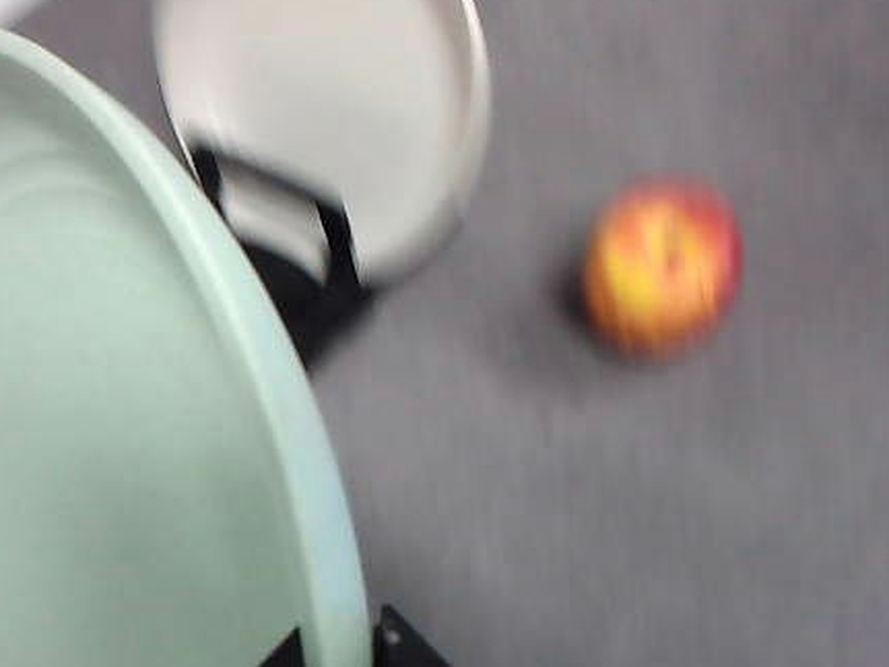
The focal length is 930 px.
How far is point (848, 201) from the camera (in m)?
0.48
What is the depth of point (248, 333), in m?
0.11
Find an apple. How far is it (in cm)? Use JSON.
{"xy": [661, 273], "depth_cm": 41.3}
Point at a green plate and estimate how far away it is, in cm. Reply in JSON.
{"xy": [64, 504], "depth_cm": 18.5}
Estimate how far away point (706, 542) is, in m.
0.41
